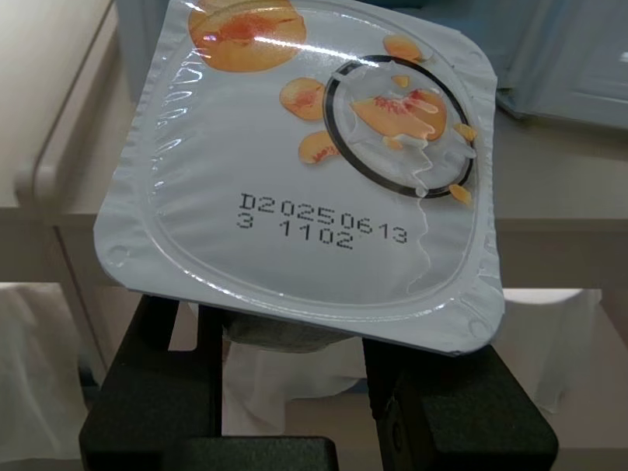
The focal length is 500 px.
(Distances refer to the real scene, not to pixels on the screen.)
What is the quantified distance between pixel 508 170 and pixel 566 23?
0.397 feet

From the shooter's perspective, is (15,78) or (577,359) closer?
(15,78)

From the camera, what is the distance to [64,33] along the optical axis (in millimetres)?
542

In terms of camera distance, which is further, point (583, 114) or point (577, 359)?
point (577, 359)

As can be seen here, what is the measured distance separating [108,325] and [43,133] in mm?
210

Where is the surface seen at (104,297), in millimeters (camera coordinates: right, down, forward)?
(-199, 59, 460)

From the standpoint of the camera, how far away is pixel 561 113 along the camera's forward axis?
472 mm

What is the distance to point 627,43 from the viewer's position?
1.424 feet

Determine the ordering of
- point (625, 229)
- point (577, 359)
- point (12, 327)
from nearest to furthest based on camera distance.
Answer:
point (625, 229), point (12, 327), point (577, 359)

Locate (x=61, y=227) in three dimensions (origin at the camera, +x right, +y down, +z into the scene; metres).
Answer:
(-0.197, -0.006, 0.372)

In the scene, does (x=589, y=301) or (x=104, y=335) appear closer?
(x=104, y=335)

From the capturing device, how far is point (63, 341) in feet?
2.190

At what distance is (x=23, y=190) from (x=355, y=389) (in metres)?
0.600

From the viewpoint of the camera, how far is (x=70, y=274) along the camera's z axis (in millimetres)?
421

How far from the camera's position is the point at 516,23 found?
1.551 feet

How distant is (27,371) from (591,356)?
0.898m

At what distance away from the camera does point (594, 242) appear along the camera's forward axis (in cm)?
44.8

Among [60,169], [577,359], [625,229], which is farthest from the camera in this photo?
[577,359]

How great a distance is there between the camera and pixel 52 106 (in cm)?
39.9

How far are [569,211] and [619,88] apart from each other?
120 mm

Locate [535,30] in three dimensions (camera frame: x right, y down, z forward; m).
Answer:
(0.183, -0.173, 0.452)

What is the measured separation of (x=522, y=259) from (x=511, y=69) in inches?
6.90

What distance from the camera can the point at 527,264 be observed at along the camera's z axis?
45.8cm
